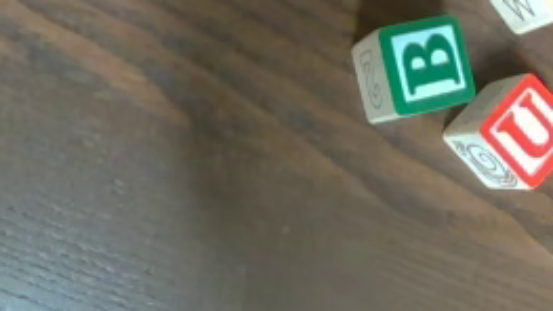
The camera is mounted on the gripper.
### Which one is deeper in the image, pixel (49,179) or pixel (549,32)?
I'd go with pixel (549,32).

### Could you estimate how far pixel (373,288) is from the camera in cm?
Around 25.3 cm.

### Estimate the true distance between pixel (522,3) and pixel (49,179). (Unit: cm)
roughly 18.0 cm

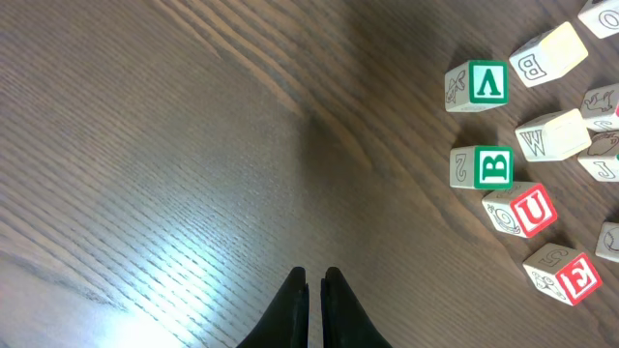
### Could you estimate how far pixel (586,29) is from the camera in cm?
Around 26.2 cm.

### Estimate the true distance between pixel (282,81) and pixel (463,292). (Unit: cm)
roughly 21.6 cm

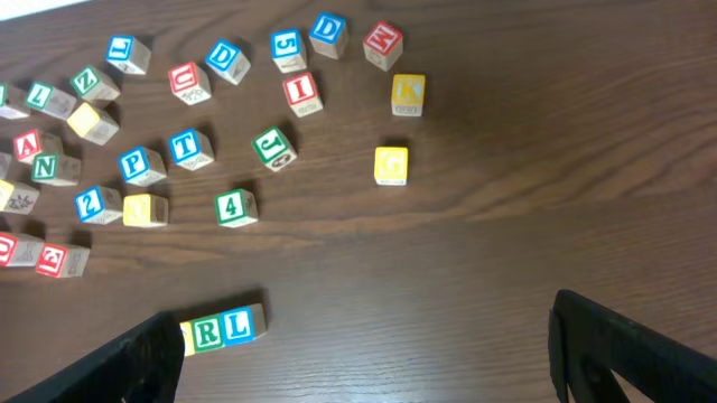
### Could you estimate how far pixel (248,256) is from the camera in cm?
Around 37.4 cm.

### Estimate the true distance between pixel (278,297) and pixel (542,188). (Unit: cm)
roughly 27.8 cm

